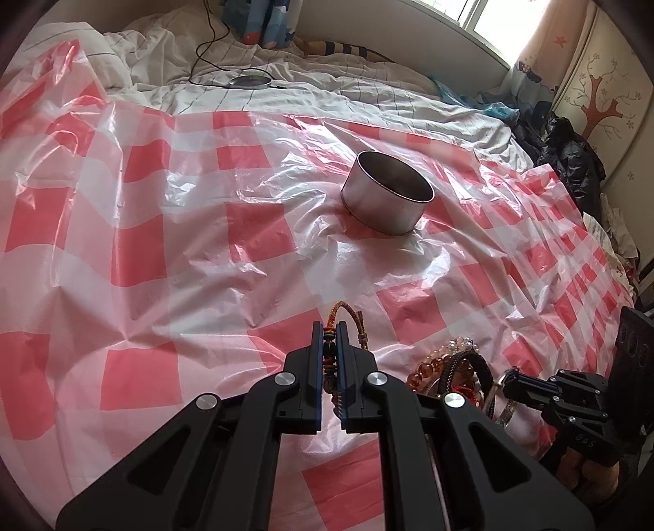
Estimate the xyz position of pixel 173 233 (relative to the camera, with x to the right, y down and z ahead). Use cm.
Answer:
(-12.3, -2.7, 17.8)

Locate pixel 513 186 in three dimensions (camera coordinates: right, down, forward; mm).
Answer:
(537, -226, 547)

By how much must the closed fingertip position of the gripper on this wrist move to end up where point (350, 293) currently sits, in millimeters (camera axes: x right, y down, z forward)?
(22, -12, 79)

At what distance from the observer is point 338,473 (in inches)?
4.38

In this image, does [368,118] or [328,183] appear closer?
[328,183]

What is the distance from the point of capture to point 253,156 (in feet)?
0.863

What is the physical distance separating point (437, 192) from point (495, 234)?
4.92 inches

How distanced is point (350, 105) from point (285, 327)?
58.0cm

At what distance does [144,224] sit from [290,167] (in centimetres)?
17.1

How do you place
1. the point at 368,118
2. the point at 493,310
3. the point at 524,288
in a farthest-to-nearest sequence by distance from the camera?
the point at 368,118 → the point at 524,288 → the point at 493,310

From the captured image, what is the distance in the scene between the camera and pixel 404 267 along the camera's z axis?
241mm

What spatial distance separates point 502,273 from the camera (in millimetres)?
272

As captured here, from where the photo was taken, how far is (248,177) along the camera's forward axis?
238mm

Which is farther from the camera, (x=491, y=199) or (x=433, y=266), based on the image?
(x=491, y=199)

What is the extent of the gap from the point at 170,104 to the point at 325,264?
0.424 metres

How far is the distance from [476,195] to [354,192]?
28.5cm

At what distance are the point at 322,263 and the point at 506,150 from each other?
38.57 inches

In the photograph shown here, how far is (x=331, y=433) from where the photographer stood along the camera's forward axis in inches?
5.12

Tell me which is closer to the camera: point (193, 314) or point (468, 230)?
point (193, 314)

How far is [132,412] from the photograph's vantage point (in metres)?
0.094

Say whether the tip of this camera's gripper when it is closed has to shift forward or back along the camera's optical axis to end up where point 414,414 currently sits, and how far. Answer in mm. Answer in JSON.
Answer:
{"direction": "back", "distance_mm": 69}

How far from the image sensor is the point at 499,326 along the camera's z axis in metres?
0.224

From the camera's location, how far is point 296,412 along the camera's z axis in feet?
0.222

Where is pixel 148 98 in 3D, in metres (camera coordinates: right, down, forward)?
(-0.369, -0.353, 0.342)

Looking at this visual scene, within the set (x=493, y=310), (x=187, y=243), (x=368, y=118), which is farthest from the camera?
(x=368, y=118)

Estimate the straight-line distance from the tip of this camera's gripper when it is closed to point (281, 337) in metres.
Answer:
0.059

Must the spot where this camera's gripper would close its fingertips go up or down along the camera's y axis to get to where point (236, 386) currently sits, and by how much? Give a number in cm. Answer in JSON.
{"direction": "down", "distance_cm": 3.9}
